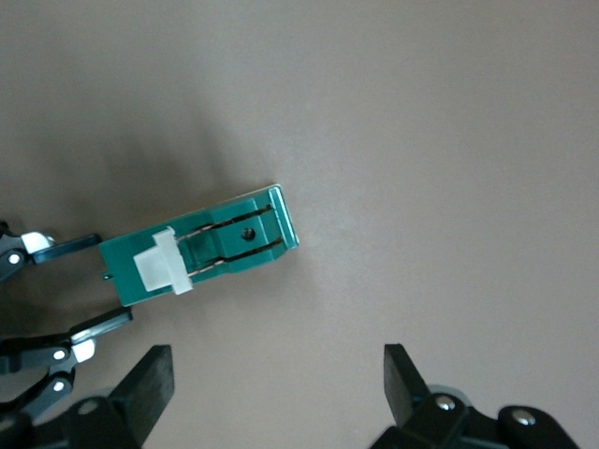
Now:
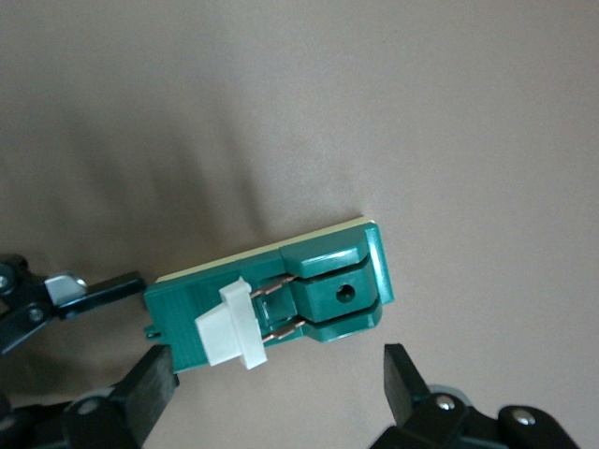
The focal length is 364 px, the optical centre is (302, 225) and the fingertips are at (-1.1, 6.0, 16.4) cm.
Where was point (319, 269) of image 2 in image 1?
[226, 217]
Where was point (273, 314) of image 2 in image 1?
[199, 256]
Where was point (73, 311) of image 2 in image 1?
[43, 257]
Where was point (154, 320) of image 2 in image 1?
[108, 264]
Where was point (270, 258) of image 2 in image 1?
[196, 213]
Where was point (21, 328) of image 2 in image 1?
[3, 270]
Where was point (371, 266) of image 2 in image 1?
[272, 215]
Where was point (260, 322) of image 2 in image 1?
[187, 260]
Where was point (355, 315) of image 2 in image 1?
[258, 251]
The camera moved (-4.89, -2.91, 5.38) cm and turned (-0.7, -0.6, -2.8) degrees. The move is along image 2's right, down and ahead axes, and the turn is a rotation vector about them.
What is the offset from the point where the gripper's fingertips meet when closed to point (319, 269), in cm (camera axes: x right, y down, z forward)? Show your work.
Same point in image 1: (226, 217)
Lens distortion: small
Corrected for the turn = (226, 217) rotated by (0.7, 0.6, 2.8) degrees = (231, 209)
Disparity in x = 231 - 319 = -88 px
Pixels from centre = 231 - 302 = -71 px
Depth = (focal length * move right - pixels from centre * move ahead) / disparity = (364 * (-4.89) - (-71) * 5.38) / (-88) = (-1779.96 - (-381.98)) / (-88) = -1397.98 / (-88) = 15.9 cm
Right of the camera = (x - centre x) * depth / focal length = (319 - 302) * 15.9 / 364 = 0.7 cm
Down from the camera = (y - centre y) * depth / focal length = (269 - 225) * 15.9 / 364 = 1.9 cm
Offset = (right, down, depth) - fingertips = (0.7, 1.9, 15.9) - (-1.1, 6.0, 16.4) = (1.8, -4.1, -0.5) cm
Between the fingers? no
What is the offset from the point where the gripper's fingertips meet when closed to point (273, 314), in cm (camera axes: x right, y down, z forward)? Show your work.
Same point in image 1: (199, 256)
Lens distortion: small
Corrected for the turn = (199, 256) rotated by (0.7, 0.6, 2.8) degrees = (202, 246)
Disparity in x = 202 - 273 = -71 px
Pixels from centre = 202 - 302 = -100 px
Depth = (focal length * move right - pixels from centre * move ahead) / disparity = (364 * (-4.89) - (-100) * 5.38) / (-71) = (-1779.96 - (-538)) / (-71) = -1241.96 / (-71) = 17.5 cm
Right of the camera = (x - centre x) * depth / focal length = (273 - 302) * 17.5 / 364 = -1.4 cm
Down from the camera = (y - centre y) * depth / focal length = (314 - 225) * 17.5 / 364 = 4.3 cm
Offset = (right, down, depth) - fingertips = (-1.4, 4.3, 17.5) - (-1.1, 6.0, 16.4) = (-0.3, -1.7, 1.1) cm
Between the fingers? maybe
